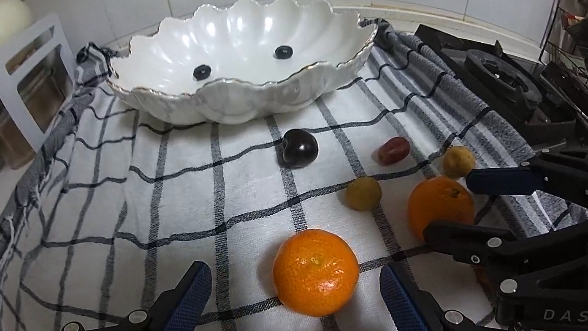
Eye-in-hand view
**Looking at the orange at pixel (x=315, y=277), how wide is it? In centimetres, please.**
4.2 centimetres

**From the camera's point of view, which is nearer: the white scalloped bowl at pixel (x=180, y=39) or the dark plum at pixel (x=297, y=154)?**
the dark plum

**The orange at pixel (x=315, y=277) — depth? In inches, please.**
4.5 inches

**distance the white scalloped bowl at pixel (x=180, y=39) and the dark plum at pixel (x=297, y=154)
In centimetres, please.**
25.7 centimetres

